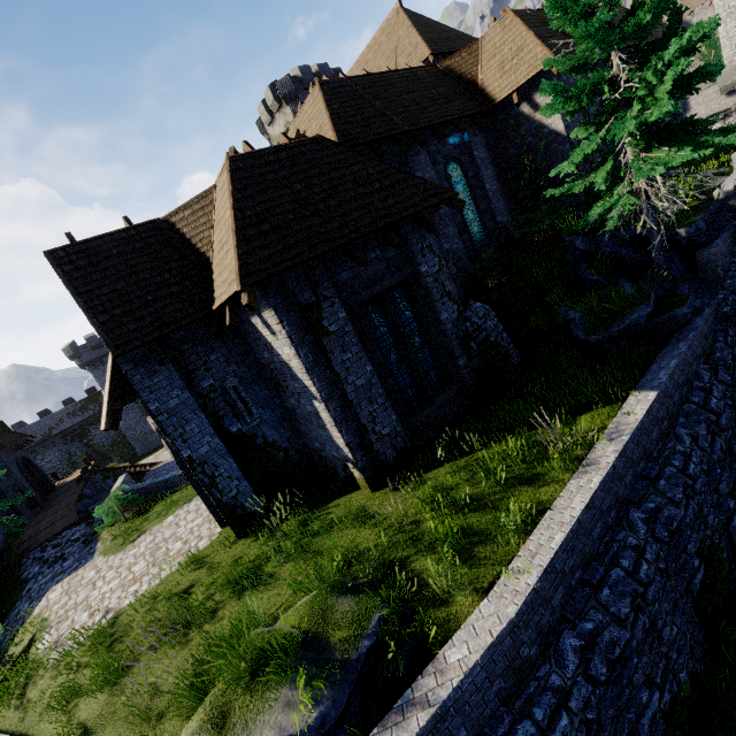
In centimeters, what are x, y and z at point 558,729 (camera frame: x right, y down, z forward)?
(258, 489, 498)

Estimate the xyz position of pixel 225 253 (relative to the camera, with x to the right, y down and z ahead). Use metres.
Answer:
(-3.41, -2.75, 8.84)

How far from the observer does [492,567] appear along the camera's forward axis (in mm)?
6242

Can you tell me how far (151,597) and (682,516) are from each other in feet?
41.3

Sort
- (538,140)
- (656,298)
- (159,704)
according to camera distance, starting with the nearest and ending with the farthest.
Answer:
1. (159,704)
2. (656,298)
3. (538,140)

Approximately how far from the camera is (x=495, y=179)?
16984 mm

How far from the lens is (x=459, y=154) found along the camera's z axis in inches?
631

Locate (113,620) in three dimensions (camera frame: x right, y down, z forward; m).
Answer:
(-6.70, 6.64, 9.68)

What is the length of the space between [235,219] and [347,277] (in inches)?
113

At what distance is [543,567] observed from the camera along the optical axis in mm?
5746

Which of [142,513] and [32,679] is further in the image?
[142,513]

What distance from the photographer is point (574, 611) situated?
5.94m

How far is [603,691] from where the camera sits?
5.43 m

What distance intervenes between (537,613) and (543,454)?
3.36 m

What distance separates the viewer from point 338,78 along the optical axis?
14.5 m

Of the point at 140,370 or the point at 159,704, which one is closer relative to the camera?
the point at 159,704

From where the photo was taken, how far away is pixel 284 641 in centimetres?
528

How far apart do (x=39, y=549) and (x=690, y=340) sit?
27510mm

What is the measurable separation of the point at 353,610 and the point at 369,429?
4006 mm

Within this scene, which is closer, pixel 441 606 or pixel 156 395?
pixel 441 606

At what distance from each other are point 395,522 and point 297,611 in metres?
2.64

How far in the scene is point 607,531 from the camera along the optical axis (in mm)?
6824

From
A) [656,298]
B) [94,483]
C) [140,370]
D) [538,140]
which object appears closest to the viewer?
[140,370]
